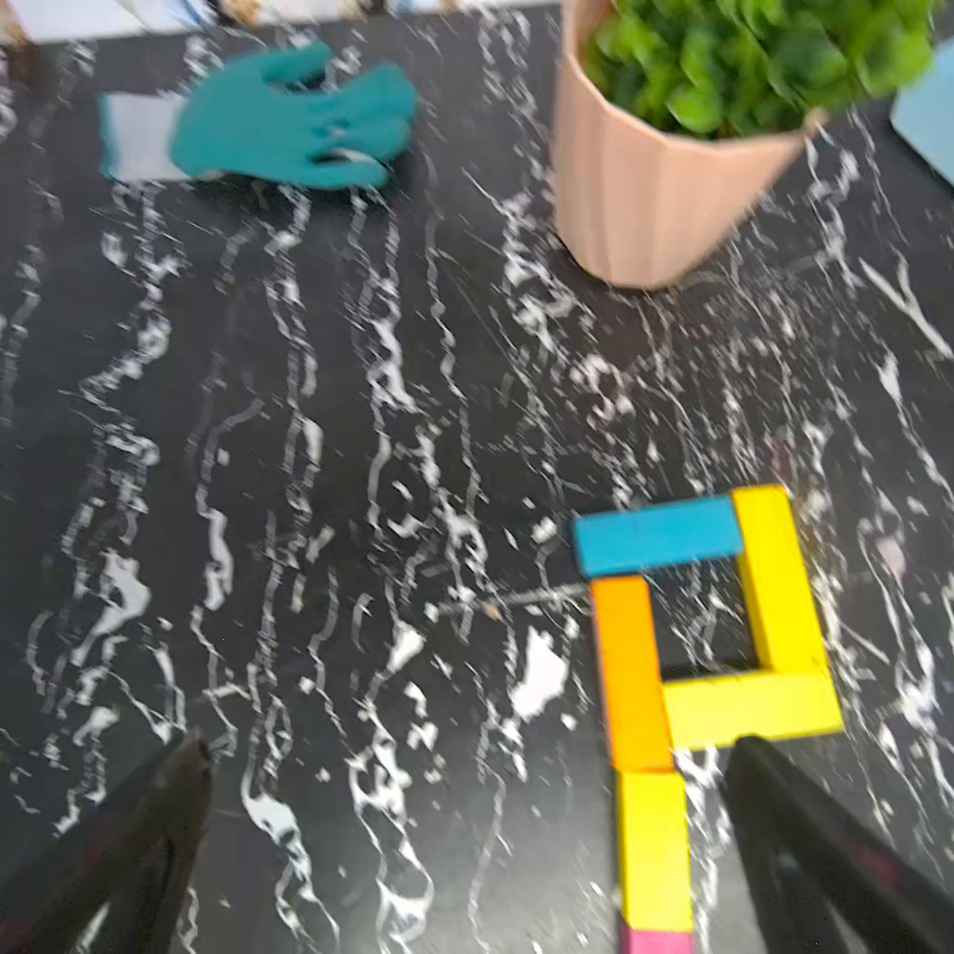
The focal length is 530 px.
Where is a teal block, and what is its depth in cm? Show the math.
Position in the image: (688, 531)
Edges: (576, 549), (737, 525)
Apparent span = √((737 - 576)² + (549 - 525)²) = 163 px
True span ≈ 9.3 cm
Depth = focal length × true span / apparent span = 530 × 9.3 / 163 = 30.2 cm
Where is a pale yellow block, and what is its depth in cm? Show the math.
Position in the image: (720, 710)
Edges: (668, 717), (836, 697)
Apparent span = √((836 - 668)² + (717 - 697)²) = 169 px
True span ≈ 8.9 cm
Depth = focal length × true span / apparent span = 530 × 8.9 / 169 = 27.9 cm
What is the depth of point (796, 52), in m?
0.222
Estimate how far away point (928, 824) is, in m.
0.271
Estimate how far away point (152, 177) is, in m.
0.381
